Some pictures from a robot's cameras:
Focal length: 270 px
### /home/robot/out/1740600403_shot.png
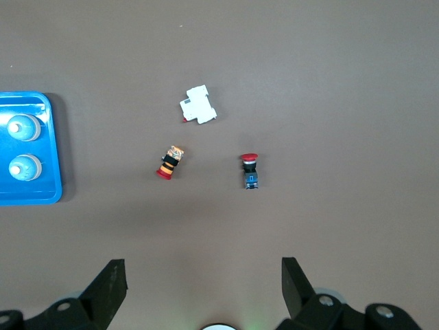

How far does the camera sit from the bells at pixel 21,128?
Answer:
59.5 cm
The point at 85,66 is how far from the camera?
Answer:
60.9 cm
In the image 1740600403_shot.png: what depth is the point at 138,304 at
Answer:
70.8 cm
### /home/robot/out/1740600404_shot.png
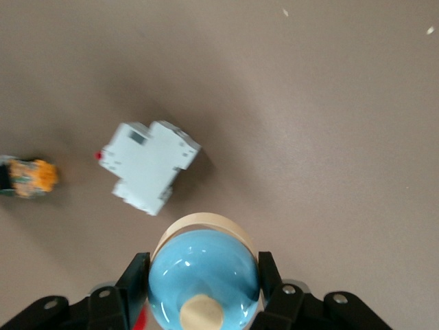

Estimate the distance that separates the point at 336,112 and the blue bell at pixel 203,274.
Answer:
20.1 cm
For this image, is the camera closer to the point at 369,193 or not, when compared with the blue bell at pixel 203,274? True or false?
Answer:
False
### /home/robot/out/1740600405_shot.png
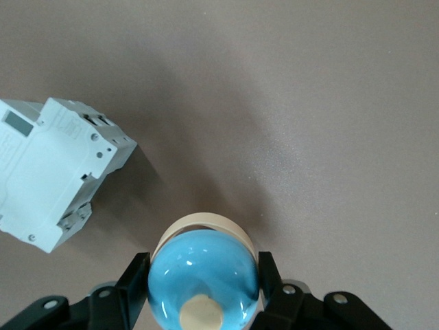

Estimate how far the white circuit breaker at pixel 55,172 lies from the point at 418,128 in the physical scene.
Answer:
22.0 cm
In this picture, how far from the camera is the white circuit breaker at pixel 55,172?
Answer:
13.9 cm
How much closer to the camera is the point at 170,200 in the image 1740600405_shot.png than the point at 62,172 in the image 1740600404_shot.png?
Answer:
9.5 cm
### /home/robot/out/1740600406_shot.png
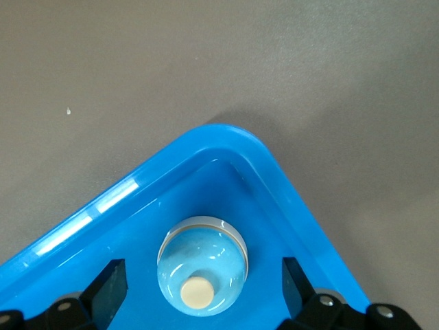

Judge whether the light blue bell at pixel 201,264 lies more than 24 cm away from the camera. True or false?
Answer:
False
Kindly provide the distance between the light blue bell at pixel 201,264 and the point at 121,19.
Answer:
16.6 cm
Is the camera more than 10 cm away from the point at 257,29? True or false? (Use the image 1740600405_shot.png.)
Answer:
True
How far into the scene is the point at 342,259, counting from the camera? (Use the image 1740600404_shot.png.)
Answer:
27.6 cm
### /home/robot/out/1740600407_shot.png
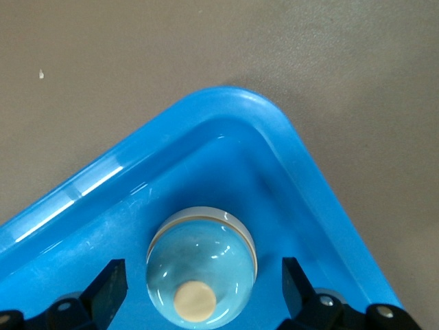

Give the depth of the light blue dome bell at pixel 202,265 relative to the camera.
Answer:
12.6 cm
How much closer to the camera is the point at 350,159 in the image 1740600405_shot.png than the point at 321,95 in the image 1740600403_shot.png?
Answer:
43.6 cm
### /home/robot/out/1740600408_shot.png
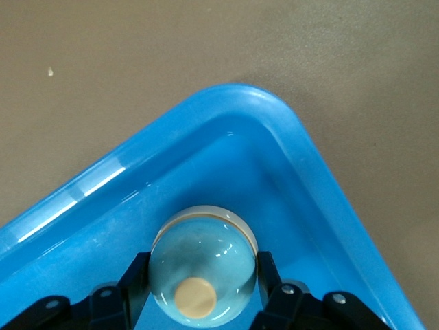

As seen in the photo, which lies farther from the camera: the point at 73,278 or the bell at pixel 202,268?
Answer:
The point at 73,278
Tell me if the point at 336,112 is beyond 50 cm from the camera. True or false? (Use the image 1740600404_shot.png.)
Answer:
False
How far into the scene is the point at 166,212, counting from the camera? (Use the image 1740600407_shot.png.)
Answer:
16.0 cm
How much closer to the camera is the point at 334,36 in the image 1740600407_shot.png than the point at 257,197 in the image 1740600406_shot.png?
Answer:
4.4 cm
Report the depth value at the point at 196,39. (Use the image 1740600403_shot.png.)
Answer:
59.5 cm
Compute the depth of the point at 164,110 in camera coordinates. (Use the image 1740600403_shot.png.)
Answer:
62.2 cm
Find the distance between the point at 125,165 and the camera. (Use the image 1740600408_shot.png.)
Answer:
12.6 cm
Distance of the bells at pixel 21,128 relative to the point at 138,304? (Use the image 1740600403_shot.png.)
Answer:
52.4 cm
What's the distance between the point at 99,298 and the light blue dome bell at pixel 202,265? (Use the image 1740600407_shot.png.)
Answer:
4.8 cm
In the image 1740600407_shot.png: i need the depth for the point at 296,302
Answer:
11.9 cm
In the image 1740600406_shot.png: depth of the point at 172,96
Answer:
18.1 cm
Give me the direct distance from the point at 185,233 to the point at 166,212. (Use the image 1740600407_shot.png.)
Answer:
3.0 cm
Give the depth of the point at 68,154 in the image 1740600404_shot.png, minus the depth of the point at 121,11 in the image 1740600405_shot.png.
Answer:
11.0 cm
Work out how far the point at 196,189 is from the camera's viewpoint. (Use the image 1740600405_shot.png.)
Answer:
17.7 cm
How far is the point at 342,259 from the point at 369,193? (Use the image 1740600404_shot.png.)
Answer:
7.5 cm
